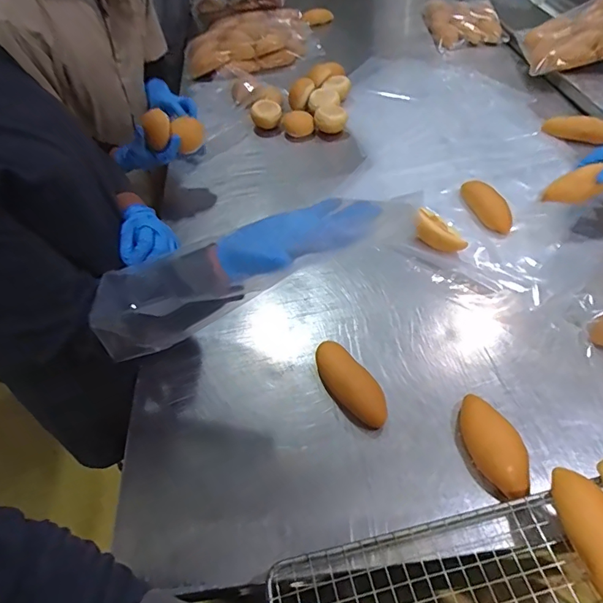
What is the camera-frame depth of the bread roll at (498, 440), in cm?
58.6
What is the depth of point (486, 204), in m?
0.87
